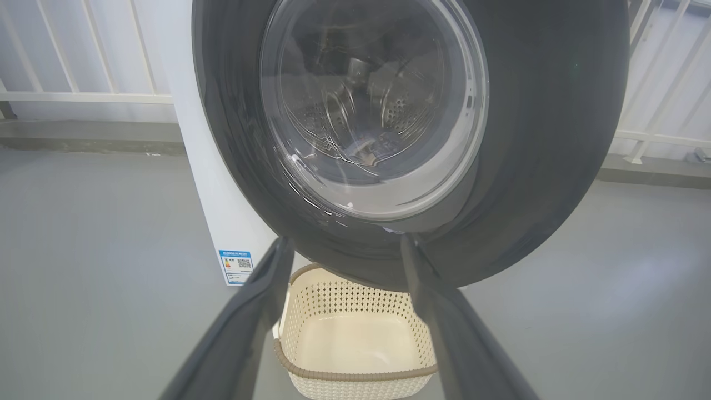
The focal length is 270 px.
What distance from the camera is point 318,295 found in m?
0.57

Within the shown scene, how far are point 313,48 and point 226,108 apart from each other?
155 mm

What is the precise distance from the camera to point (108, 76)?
107.3cm

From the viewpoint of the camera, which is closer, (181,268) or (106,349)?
(106,349)

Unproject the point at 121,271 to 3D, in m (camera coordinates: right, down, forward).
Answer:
(-0.584, 0.190, 0.656)

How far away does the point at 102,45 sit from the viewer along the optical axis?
3.328ft

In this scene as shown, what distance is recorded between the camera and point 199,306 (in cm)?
59.6

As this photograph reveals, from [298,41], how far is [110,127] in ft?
4.25

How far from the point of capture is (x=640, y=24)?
1092mm

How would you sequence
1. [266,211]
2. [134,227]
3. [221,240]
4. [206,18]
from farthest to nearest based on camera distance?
[134,227]
[221,240]
[266,211]
[206,18]

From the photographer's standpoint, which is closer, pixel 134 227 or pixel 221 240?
pixel 221 240

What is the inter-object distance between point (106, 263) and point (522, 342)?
1010mm

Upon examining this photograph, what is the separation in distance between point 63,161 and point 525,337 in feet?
5.51

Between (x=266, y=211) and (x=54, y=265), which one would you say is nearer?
(x=266, y=211)

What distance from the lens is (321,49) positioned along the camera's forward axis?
40.4 cm

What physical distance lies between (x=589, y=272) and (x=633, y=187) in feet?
2.96

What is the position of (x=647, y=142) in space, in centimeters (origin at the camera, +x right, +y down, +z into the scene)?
(157.9, -28.8, 138.7)

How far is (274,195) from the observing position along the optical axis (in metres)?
0.44

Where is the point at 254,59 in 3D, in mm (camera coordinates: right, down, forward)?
(-143, -194, 380)

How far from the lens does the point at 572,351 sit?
1.816ft

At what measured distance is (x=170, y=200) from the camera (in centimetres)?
88.7

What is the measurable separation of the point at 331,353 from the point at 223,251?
304 millimetres

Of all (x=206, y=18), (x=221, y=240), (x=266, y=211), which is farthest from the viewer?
(x=221, y=240)
